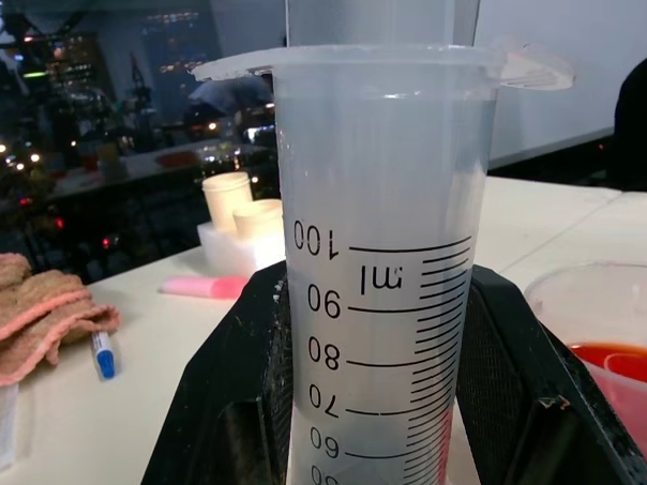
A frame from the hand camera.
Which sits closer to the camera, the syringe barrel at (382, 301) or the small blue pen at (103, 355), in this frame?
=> The syringe barrel
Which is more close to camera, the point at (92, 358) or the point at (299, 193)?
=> The point at (299, 193)
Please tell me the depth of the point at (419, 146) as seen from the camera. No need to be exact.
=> 62mm
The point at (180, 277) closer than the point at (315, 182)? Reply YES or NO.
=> NO
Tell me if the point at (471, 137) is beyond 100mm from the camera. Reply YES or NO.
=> NO
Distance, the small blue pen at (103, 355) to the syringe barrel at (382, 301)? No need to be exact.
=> 385mm
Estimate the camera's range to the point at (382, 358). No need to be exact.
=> 71mm
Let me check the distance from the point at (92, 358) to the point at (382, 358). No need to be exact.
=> 406mm
